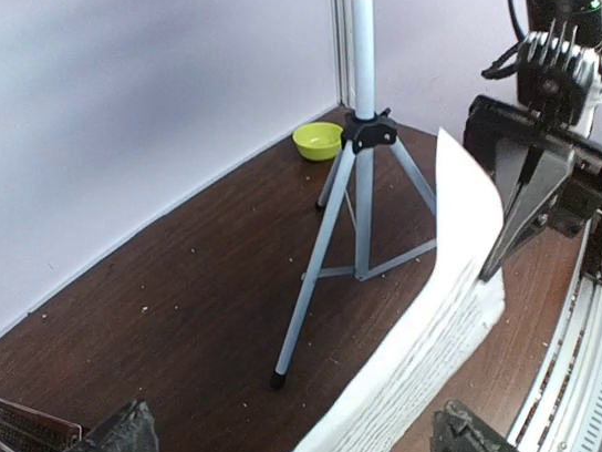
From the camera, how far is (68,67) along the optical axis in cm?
48.5

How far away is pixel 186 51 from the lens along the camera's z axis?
0.64 metres

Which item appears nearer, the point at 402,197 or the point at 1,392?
the point at 1,392

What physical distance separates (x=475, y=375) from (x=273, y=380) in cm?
26.3

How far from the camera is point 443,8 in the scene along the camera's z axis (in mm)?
713

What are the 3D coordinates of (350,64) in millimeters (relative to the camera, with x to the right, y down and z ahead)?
(142, -458, 989)

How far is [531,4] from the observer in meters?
0.18

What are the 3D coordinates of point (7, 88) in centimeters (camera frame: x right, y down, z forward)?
(-44.8, -21.4, 42.0)

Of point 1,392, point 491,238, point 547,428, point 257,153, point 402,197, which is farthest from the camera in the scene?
point 257,153

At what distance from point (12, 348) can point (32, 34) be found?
527 mm

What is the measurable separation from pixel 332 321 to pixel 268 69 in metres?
0.60

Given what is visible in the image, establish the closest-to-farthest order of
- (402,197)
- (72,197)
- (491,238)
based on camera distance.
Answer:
1. (491,238)
2. (72,197)
3. (402,197)

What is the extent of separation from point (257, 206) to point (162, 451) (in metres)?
0.47

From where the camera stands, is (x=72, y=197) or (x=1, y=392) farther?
(x=72, y=197)

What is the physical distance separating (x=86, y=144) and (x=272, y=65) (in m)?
0.46

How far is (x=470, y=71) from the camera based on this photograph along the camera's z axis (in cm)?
76.2

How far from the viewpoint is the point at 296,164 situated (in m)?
0.81

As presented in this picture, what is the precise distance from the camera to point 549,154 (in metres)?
0.17

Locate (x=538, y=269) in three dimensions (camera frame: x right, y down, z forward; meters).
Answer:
(0.399, 0.072, 0.537)

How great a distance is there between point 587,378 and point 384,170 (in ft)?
1.81

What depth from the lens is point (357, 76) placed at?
1.066ft

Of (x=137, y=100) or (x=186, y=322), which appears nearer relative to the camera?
(x=186, y=322)

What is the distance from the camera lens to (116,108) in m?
0.58
